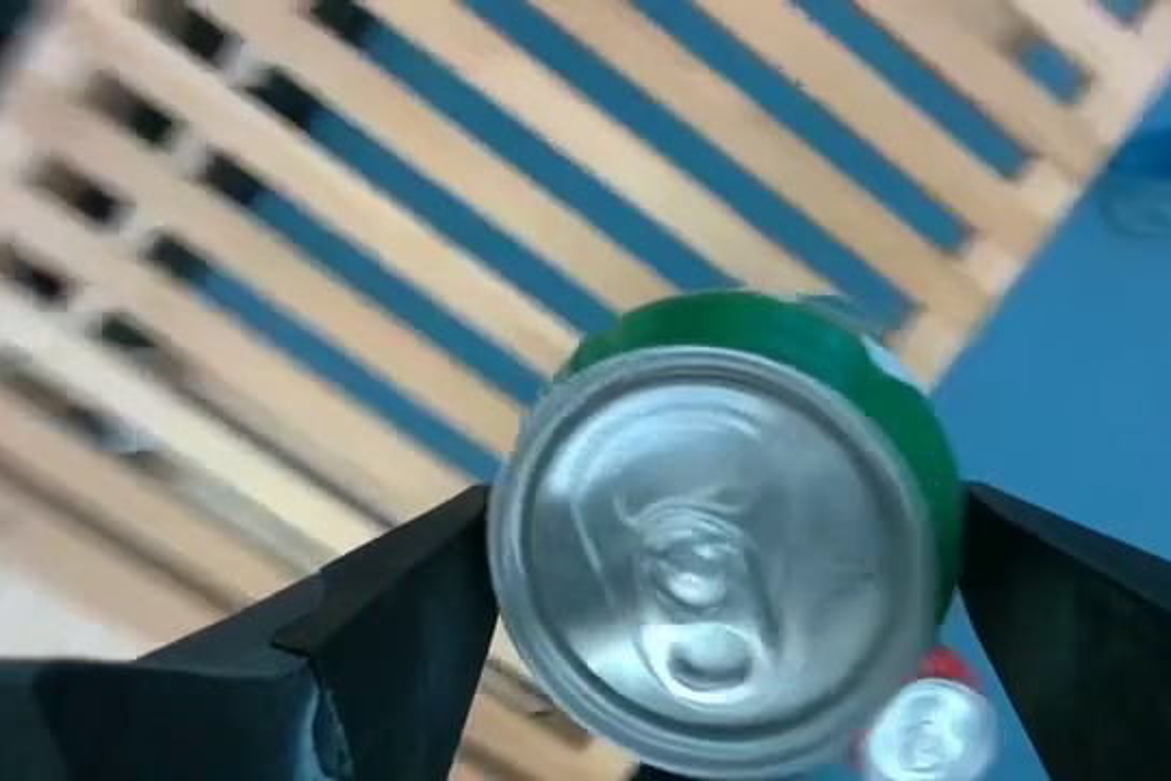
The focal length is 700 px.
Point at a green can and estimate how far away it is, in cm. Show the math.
Position in the image: (727, 502)
Opposite edges: (545, 399), (915, 661)
Size in pixels = sqrt((915 - 545)^2 + (661 - 399)^2) = 453 px
Physical size ≈ 5.4 cm
Depth = focal length * physical size / size in pixels = 700 * 5.4 / 453 = 8.3 cm
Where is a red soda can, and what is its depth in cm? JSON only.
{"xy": [929, 740], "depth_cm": 28.6}
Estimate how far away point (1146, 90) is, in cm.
19.9
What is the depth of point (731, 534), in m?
0.083
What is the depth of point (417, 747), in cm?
7.7
